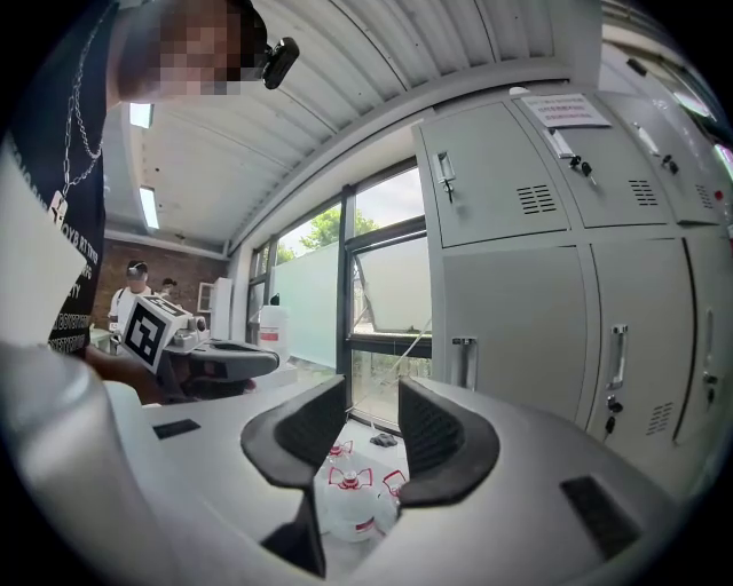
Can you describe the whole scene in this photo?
A gripper's two dark-padded jaws are open in the foreground of a room with a bank of grey metal lockers on the right and tall windows in the middle. Clear plastic jugs with red handles sit on the floor beyond the jaws. On the left, a person in a dark printed top and a chain stands close by next to another device with a black-and-white square marker, and more people are in the background.
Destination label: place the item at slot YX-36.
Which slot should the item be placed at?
YX-36
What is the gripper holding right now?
Nothing, its jaws are empty.
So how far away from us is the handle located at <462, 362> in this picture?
0.27 m
